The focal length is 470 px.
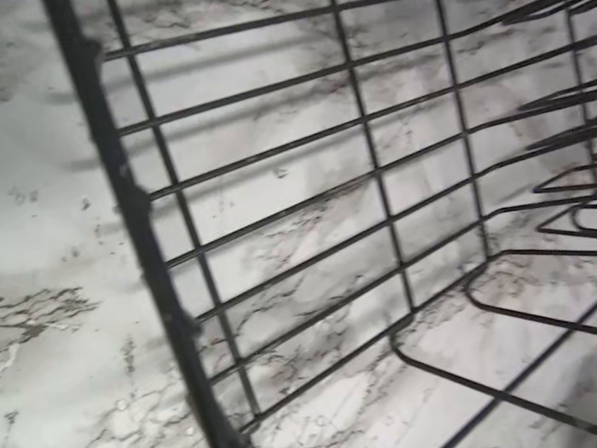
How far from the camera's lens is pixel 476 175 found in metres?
0.34

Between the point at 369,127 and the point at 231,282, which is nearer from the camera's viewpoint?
the point at 231,282

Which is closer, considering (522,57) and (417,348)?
(417,348)

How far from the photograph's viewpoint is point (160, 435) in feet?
0.65

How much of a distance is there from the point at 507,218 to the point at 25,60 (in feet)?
1.06

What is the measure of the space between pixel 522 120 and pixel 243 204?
25.1 cm

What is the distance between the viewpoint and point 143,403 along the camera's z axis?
0.643 feet

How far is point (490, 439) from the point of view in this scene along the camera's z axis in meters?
0.34

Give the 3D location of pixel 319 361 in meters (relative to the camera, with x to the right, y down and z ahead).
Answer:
(0.011, 0.071, 0.255)

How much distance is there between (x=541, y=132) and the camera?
398mm

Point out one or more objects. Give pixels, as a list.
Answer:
- rack [138,189]

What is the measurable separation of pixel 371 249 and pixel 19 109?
0.19m

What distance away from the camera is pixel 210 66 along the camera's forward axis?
22.9 centimetres

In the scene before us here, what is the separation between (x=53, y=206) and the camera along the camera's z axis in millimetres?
181

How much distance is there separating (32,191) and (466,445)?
1.005 feet

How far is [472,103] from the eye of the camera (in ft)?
1.14

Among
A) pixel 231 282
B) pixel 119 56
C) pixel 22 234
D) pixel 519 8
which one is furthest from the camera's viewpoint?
pixel 519 8

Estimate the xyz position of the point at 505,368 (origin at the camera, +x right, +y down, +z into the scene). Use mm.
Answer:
(150, 101, 356)
